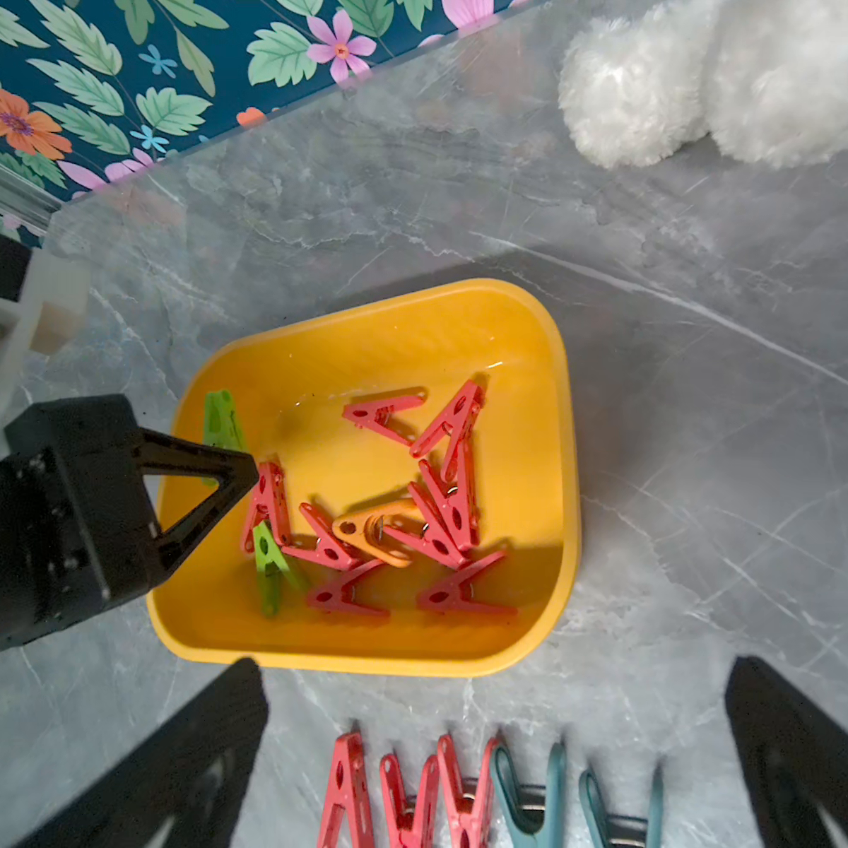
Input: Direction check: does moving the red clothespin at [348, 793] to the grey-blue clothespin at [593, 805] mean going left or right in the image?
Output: Right.
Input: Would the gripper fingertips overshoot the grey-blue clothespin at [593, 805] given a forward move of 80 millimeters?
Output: Yes.
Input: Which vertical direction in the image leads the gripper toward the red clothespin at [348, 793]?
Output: Down.
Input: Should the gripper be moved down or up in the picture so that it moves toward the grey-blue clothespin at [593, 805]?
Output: Down.
